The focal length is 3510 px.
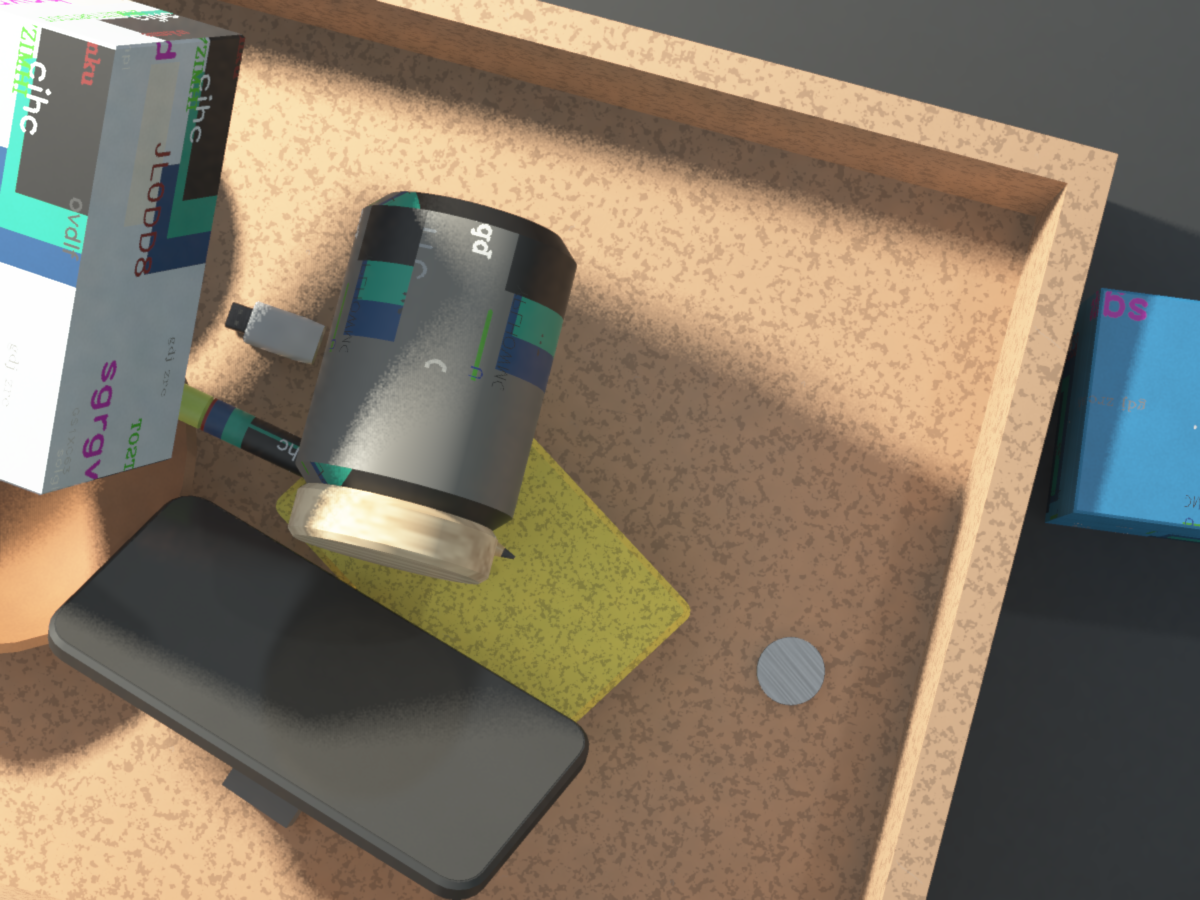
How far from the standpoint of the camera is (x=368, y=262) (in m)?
0.979

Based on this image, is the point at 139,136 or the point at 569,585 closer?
the point at 139,136

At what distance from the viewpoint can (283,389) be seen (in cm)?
106.9

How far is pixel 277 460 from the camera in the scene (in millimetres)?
1027

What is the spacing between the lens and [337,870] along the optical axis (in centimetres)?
106.0

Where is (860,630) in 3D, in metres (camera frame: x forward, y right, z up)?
(1.065, 0.079, -0.055)

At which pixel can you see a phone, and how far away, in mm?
(321, 695), 998 mm

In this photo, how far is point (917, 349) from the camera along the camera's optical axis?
1.071 m

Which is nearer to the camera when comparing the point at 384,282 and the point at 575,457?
the point at 384,282

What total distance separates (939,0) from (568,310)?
0.490 feet

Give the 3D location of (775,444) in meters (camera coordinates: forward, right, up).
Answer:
(1.068, 0.053, 0.002)

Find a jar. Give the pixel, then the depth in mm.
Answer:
[431, 385], 964 mm

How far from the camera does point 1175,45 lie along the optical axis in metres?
1.080

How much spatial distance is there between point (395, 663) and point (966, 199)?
0.750 ft

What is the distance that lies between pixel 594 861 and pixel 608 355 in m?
0.153

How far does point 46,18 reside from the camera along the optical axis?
927mm

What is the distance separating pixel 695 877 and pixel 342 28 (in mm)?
279

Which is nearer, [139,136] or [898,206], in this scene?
[139,136]

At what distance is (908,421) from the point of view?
106.9cm
